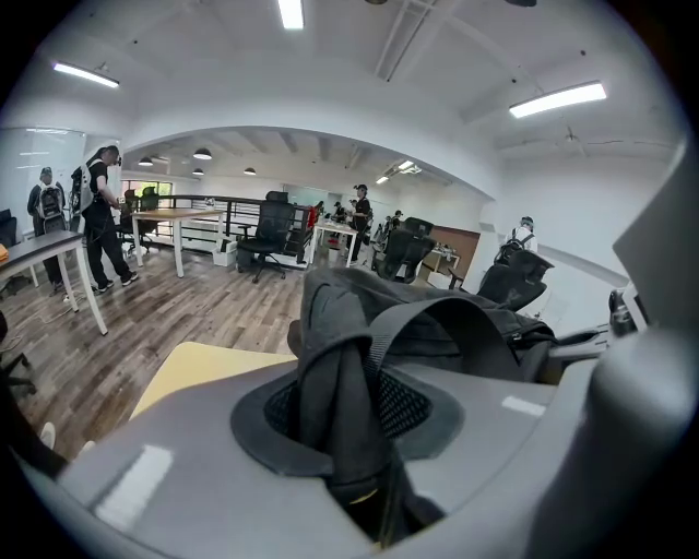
| the spot at 401,264 vs the spot at 306,400 nearer camera | the spot at 306,400 |
| the spot at 320,249 distance from the spot at 401,264 | 2.98 meters |
| dist the spot at 204,246 to the spot at 280,313 | 2.25 meters |
| the spot at 473,164 → the spot at 247,258 length | 4.41 meters |
